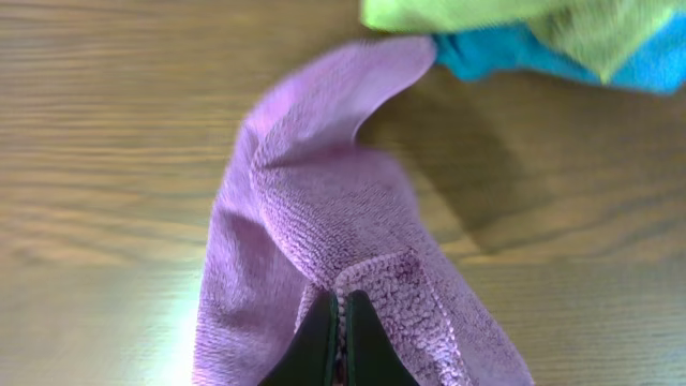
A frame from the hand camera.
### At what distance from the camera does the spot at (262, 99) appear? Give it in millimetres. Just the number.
255

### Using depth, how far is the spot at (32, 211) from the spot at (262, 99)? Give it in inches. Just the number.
8.0

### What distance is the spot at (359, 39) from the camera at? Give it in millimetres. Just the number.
249

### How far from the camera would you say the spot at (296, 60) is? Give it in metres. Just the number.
0.253

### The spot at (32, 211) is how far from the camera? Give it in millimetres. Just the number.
270

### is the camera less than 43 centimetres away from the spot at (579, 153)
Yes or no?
yes

